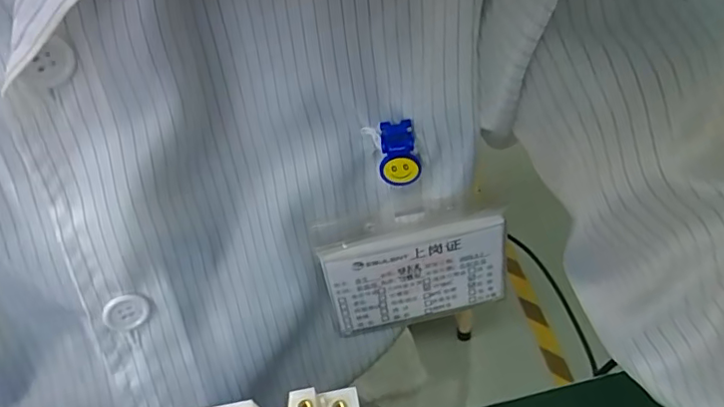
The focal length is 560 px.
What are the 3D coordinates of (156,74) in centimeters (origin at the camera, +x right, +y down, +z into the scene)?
(-7.6, -4.8, 20.6)

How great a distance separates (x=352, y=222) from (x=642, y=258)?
0.129 m

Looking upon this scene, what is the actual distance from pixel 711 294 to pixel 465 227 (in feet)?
0.354

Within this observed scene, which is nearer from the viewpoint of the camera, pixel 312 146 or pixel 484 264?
pixel 312 146

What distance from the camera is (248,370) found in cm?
28.4

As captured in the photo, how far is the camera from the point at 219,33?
0.224 metres

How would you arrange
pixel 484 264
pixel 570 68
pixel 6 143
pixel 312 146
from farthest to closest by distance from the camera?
pixel 484 264 > pixel 312 146 > pixel 6 143 > pixel 570 68

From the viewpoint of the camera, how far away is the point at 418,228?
0.276 meters

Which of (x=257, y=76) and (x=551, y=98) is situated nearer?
(x=551, y=98)

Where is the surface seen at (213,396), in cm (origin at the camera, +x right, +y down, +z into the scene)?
(-7.5, 9.7, 28.0)

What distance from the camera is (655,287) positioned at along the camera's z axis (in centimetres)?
20.8

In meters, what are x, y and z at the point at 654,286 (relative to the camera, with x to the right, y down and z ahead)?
(0.110, 0.031, 0.208)

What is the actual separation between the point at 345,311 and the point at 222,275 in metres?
0.069

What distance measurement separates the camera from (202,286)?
0.896 feet

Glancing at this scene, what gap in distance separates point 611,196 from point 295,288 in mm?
156

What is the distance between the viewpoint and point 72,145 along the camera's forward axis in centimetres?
21.7

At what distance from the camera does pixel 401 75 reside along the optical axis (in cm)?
23.4

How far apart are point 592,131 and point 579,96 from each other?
13 millimetres

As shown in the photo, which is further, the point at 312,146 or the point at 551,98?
the point at 312,146

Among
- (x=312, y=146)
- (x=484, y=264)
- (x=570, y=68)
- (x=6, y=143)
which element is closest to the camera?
(x=570, y=68)

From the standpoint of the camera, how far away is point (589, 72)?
0.623 feet

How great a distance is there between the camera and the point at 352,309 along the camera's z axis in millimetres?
300

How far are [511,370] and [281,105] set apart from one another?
1.116 meters
